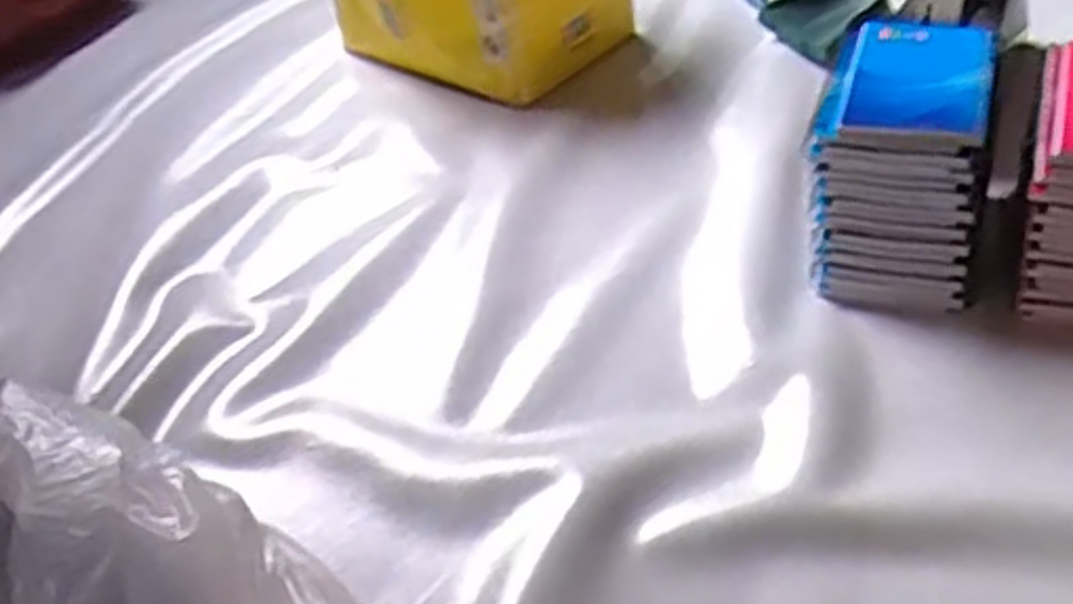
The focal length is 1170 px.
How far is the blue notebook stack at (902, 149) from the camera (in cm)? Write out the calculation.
Edges: (907, 20), (876, 309)
Actual size ≈ 18.1 cm
Size in the image = √((907 - 876)² + (309 - 20)²) = 291 px
Distance = focal length × actual size / size in the image = 1170 × 18.1 / 291 = 72.8 cm
